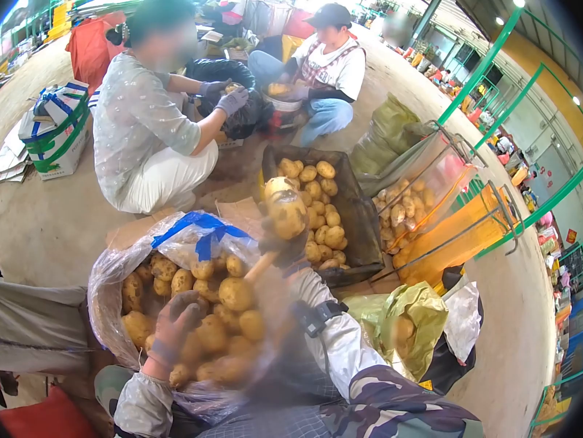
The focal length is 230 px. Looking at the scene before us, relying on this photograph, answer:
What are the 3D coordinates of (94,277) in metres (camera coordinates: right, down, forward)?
(-0.506, 0.148, 0.395)

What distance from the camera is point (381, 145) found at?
1144 millimetres

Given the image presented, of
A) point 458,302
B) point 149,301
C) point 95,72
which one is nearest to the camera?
point 149,301

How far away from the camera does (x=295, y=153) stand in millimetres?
1024

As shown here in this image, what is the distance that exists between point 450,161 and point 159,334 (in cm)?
168.9

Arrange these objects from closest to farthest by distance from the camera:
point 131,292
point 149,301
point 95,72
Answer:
point 131,292, point 149,301, point 95,72

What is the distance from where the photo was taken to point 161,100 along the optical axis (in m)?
0.45

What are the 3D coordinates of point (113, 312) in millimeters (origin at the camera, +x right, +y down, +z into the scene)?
(-439, 229, 388)

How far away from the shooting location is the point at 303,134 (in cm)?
128.8

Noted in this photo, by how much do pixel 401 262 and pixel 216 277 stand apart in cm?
94.6

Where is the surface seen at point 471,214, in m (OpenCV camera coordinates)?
(1.319, -0.044, 1.251)

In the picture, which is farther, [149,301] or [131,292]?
[149,301]

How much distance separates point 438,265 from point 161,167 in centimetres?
138.6

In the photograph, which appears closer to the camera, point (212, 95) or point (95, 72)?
point (212, 95)

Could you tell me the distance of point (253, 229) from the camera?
0.64 metres

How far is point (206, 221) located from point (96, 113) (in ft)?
1.75

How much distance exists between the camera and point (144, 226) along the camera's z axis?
0.63 m

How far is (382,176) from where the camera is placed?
1.08 m

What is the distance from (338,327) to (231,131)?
0.89 m

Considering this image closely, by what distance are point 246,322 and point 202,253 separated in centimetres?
21.3

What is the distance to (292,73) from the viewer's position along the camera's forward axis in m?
1.19

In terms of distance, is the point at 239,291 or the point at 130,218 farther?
the point at 130,218

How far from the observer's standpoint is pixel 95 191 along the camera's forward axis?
0.77 meters
